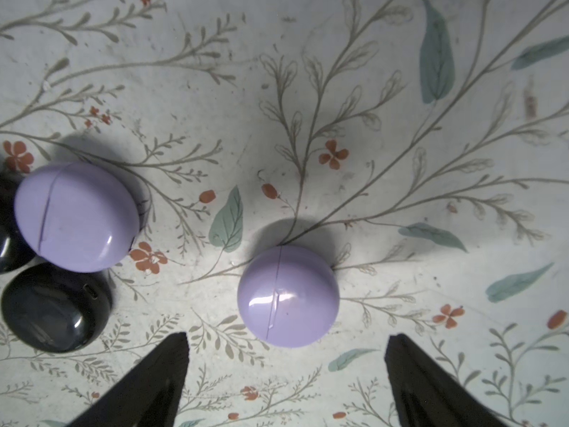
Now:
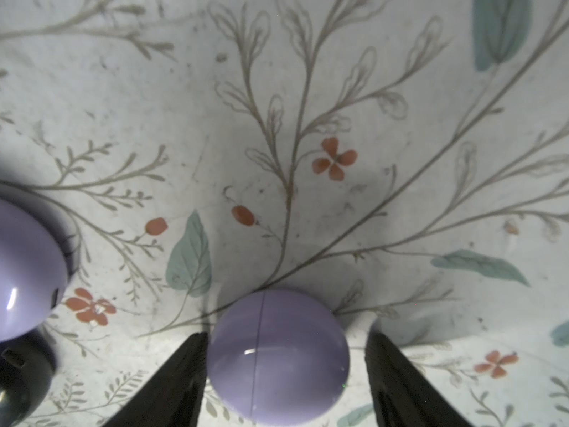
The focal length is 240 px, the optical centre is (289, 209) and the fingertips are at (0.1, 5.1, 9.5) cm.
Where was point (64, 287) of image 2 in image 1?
[136, 238]
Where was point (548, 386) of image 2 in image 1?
[488, 336]
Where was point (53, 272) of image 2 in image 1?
[133, 225]
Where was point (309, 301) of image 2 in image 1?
[314, 255]
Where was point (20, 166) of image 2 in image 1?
[118, 148]
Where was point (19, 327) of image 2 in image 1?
[109, 260]
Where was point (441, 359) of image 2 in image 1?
[408, 310]
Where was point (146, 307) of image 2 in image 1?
[190, 259]
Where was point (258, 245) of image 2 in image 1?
[277, 213]
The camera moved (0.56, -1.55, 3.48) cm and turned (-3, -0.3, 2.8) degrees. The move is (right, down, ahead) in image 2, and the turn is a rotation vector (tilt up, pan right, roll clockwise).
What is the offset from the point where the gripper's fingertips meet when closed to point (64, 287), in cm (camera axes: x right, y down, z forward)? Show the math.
In image 1: (136, 238)
Lens distortion: small
Without the rotation = (136, 238) rotated by (3, 0.3, -2.8) degrees = (140, 233)
Parallax in x = 140 − 64 = 76 px
Pixels from centre = 140 − 289 = -149 px
Depth = (focal length × move right − pixels from centre × move ahead) ÷ parallax = (240 × 0.56 − (-149) × 3.48) ÷ 76 = (134.4 − (-518.52)) ÷ 76 = 652.92 ÷ 76 = 8.6 cm
Right of the camera ≈ -8.1 cm
Down from the camera ≈ 2.6 cm
Offset = (right, down, depth) − fingertips = (-8.1, 2.6, 8.6) − (0.1, 5.1, 9.5) = (-8.2, -2.5, -0.9) cm
Between the fingers? no
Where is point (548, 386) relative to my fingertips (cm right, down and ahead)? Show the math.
In image 1: (488, 336)
Lens distortion: small
Without the rotation = (488, 336) rotated by (3, 0.3, -2.8) degrees = (491, 311)
Parallax in y = 311 − 386 = -75 px
Pixels from centre = 311 − 209 = 102 px
Depth = (focal length × move down − pixels from centre × move ahead) ÷ parallax = (240 × (-1.55) − 102 × 3.48) ÷ (-75) = (-372 − 354.96) ÷ (-75) = -726.96 ÷ (-75) = 9.7 cm
Right of the camera ≈ 10.5 cm
Down from the camera ≈ 6.7 cm
Offset = (right, down, depth) − fingertips = (10.5, 6.7, 9.7) − (0.1, 5.1, 9.5) = (10.4, 1.6, 0.2) cm
Between the fingers? no
